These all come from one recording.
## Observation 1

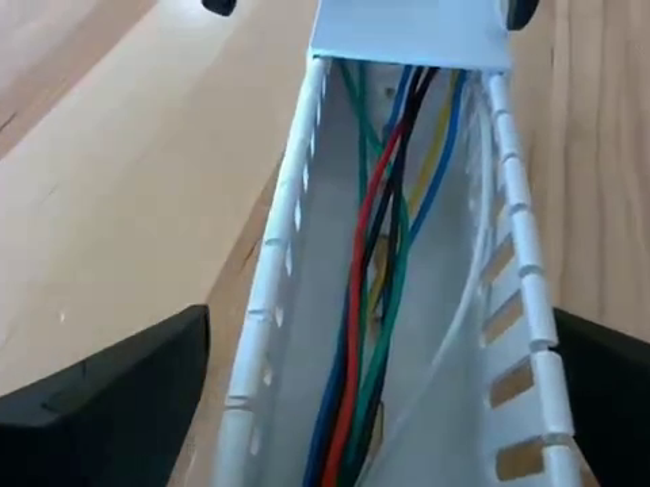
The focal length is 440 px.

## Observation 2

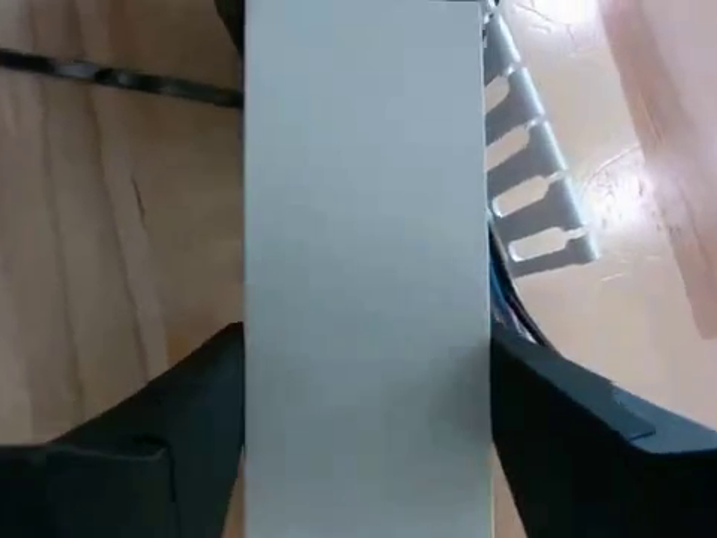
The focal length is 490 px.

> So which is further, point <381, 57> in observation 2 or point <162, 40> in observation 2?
point <162, 40> in observation 2
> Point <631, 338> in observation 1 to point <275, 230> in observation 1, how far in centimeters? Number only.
7.7
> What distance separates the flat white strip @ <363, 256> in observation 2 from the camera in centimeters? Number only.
8.6
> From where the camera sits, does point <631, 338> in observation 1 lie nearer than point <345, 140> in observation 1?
yes
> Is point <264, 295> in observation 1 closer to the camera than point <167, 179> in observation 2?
yes
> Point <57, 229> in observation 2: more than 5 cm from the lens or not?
yes
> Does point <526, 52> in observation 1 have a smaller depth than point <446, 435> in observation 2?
no
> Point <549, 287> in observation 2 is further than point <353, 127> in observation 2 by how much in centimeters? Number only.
7.4
